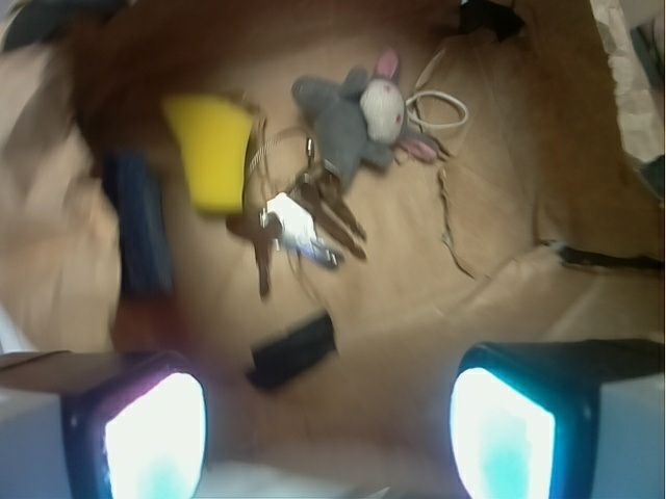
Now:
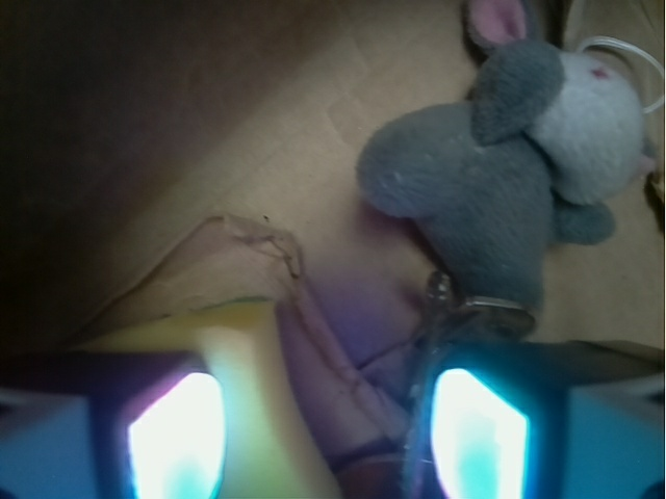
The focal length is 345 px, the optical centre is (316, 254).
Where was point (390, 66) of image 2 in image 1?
[336, 67]
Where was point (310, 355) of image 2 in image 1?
[252, 161]
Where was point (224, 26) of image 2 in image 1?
[274, 23]
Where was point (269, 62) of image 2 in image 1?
[286, 44]
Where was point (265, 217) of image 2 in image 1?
[259, 102]
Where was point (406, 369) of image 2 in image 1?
[287, 187]
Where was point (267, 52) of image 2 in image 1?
[287, 40]
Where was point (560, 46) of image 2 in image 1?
[415, 89]
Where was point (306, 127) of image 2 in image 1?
[290, 75]
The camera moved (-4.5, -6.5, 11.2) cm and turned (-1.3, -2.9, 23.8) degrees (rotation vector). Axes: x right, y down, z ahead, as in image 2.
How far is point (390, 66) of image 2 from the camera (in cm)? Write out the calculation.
In image 1: (336, 67)
Lens distortion: small
With the camera's turn undone = (336, 67) rotated by (1.3, 2.9, -23.8) degrees = (274, 62)
Parallax in x = 274 - 390 = -116 px
Pixels from centre = 274 - 316 = -42 px
Depth = (focal length · move right - pixels from centre · move ahead) / parallax = (345 · (-4.5) - (-42) · 11.2) / (-116) = (-1552.5 - (-470.4)) / (-116) = -1082.1 / (-116) = 9.3 cm
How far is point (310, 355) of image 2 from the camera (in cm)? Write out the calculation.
In image 1: (252, 161)
Lens distortion: small
With the camera's turn undone = (252, 161) rotated by (1.3, 2.9, -23.8) degrees = (236, 184)
Parallax in y = 184 - 355 = -171 px
Pixels from centre = 184 - 254 = -70 px
Depth = (focal length · move down - pixels from centre · move ahead) / parallax = (345 · (-6.5) - (-70) · 11.2) / (-171) = (-2242.5 - (-784)) / (-171) = -1458.5 / (-171) = 8.5 cm
